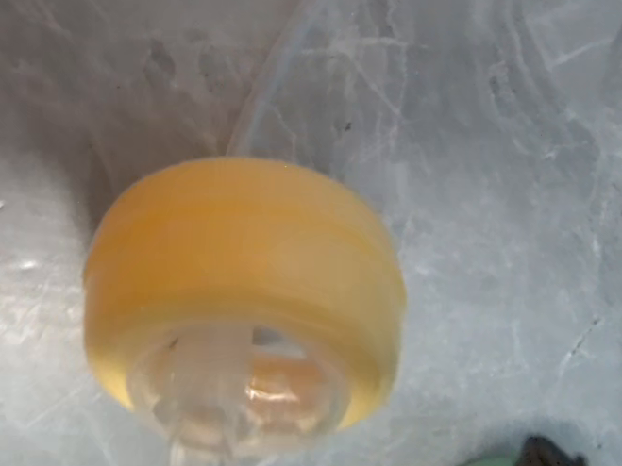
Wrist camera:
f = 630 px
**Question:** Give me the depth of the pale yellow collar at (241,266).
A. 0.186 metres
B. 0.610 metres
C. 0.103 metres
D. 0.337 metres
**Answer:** C

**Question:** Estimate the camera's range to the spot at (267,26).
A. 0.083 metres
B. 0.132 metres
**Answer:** B

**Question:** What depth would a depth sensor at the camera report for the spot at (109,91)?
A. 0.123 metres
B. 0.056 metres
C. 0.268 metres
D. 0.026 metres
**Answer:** A

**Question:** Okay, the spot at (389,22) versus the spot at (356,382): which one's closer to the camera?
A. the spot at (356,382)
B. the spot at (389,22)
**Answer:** A

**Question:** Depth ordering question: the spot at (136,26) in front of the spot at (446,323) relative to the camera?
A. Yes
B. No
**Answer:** A

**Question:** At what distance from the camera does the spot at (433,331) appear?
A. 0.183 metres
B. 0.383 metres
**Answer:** A

